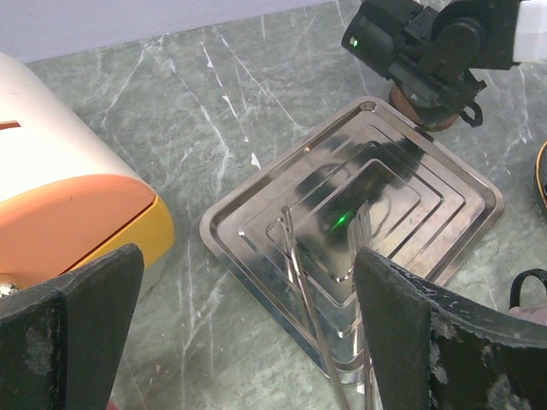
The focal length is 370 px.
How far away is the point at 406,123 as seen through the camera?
0.556 meters

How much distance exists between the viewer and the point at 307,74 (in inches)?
23.37

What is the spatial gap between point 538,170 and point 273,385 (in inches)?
17.51

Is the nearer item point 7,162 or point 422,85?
point 7,162

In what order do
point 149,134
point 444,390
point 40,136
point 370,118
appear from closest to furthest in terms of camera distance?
1. point 444,390
2. point 40,136
3. point 149,134
4. point 370,118

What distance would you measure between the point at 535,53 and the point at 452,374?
0.309 metres

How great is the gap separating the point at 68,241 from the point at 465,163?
0.511 metres

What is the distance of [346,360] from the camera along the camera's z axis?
398 mm

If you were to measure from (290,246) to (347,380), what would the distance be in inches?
6.29

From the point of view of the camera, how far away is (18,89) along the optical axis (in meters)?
0.249

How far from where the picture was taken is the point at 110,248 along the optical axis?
0.262 metres

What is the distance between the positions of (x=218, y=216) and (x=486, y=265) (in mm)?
342

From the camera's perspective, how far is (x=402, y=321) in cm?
9.8

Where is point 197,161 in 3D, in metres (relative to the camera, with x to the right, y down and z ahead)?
(-0.103, -0.060, 0.498)

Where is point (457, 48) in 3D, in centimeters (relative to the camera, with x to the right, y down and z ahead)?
(15.3, -13.0, 30.9)

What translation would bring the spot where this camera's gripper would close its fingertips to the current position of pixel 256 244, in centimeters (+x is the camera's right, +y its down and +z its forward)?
(-1.0, 3.0, 30.0)

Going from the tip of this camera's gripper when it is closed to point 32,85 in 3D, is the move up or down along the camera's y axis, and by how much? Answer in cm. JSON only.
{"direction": "up", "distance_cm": 10.8}

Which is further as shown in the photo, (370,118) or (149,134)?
(370,118)

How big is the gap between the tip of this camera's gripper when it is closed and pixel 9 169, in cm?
14.5

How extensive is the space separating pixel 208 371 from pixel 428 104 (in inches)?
13.96

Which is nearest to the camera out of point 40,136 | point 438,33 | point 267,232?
point 40,136

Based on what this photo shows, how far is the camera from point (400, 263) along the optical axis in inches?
18.02

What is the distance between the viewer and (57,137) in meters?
0.231

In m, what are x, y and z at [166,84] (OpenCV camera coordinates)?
(-0.164, -0.184, 0.557)

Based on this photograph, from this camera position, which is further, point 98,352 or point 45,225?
point 45,225

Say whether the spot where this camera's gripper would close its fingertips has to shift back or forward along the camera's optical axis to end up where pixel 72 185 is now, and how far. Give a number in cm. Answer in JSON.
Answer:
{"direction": "forward", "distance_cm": 5.6}

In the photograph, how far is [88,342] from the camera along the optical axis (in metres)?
0.101
